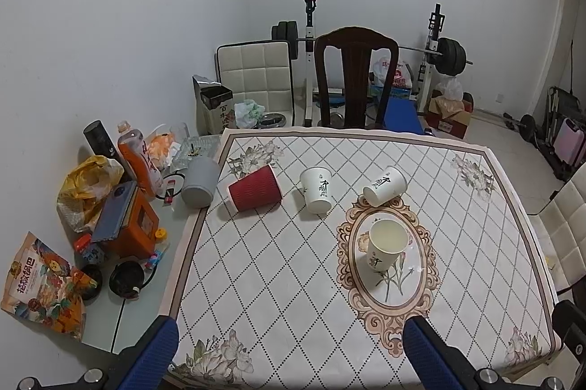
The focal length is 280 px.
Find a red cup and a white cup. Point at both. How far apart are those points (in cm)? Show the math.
Red cup: pixel (254, 194), depth ≈ 59.1 cm
White cup: pixel (317, 190), depth ≈ 58.3 cm
Difference across the image ≈ 13.6 cm
Depth difference = 59.1 − 58.3 = 0.8 cm
Straight-line distance = √(difference across the image² + depth difference²) = √(13.6² + 0.8²) = 13.6 cm
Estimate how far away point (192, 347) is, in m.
0.456
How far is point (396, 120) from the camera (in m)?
1.696
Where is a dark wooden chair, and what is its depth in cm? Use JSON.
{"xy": [355, 73], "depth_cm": 117.0}
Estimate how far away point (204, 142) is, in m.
0.793
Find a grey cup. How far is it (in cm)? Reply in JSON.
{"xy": [198, 188], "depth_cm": 59.5}
